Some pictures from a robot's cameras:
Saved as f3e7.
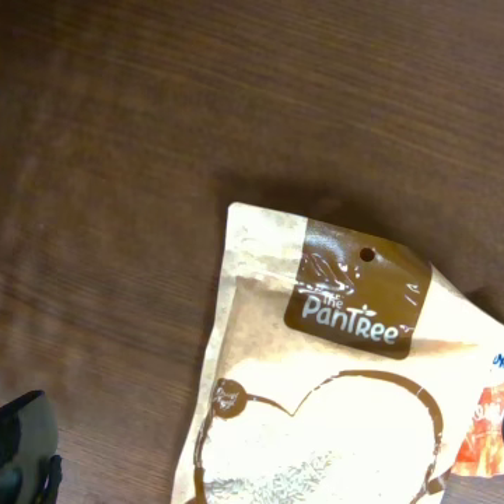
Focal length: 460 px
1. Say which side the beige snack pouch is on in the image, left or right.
Right.
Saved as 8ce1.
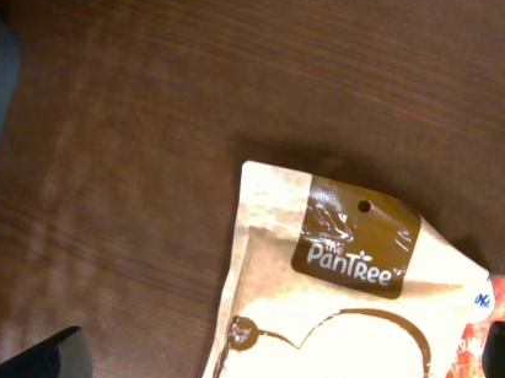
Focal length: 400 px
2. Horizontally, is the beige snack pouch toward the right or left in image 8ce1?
Right.
